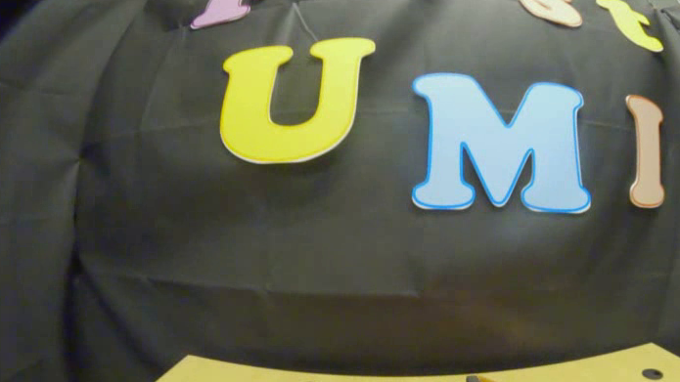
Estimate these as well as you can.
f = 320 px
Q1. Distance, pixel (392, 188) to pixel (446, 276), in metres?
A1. 0.210 metres.

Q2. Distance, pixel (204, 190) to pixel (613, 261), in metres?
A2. 0.903 metres.

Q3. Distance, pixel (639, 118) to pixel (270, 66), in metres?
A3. 0.856 metres.

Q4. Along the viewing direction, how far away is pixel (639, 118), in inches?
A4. 18.2 inches.

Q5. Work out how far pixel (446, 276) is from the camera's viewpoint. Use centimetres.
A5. 52.1 centimetres.

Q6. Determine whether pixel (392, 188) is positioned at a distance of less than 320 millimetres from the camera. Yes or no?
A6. No.

